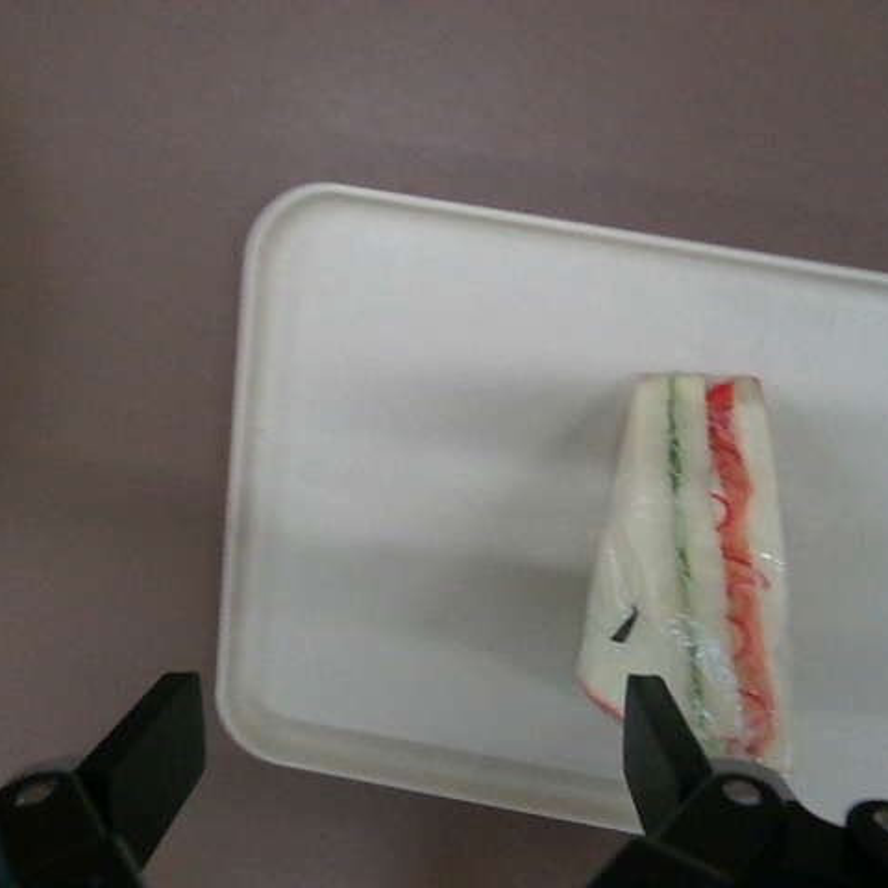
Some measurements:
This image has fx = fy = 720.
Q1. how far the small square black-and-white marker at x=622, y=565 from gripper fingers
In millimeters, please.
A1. not found

Q2. Teleop check — nudging the hand 40 mm forward, would it still be short of the sandwich at x=700, y=576?
A2. yes

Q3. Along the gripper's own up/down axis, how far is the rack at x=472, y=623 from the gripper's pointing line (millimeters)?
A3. rack not found

